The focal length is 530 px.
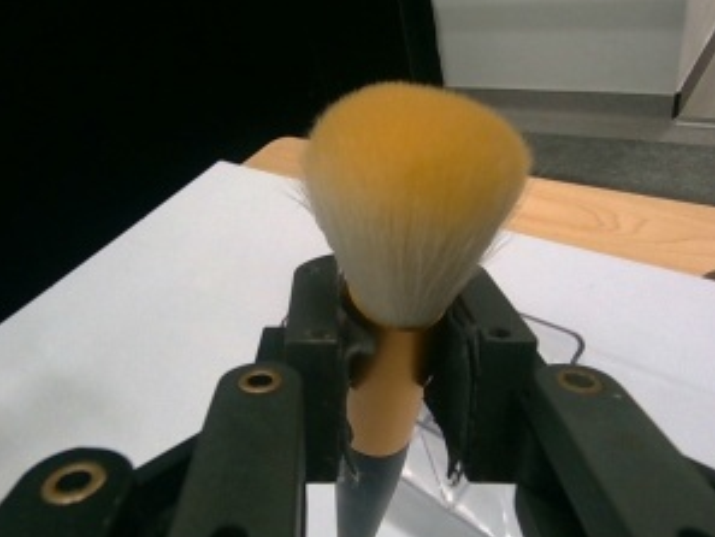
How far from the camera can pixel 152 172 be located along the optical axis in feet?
3.719

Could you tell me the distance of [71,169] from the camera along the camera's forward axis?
38.95 inches

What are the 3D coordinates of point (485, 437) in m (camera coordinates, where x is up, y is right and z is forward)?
(-0.025, 0.019, 0.079)

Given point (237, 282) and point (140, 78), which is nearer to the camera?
point (237, 282)

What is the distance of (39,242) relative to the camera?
3.196 feet

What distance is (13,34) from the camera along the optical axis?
0.858 meters

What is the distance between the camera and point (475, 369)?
0.254 feet

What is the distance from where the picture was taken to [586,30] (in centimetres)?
156.6

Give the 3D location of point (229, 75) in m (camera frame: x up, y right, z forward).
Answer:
(0.461, -0.306, 1.244)

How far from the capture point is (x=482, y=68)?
6.019ft

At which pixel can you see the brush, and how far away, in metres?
(412, 205), 0.069 metres

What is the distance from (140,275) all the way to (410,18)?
1.164 metres

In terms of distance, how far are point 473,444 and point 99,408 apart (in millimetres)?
388

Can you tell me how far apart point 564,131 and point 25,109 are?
1.479 m

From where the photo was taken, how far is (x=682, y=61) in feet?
4.917

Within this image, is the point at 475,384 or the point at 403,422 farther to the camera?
the point at 403,422

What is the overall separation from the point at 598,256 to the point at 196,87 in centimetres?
104.2

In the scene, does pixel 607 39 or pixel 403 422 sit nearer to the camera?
pixel 403 422
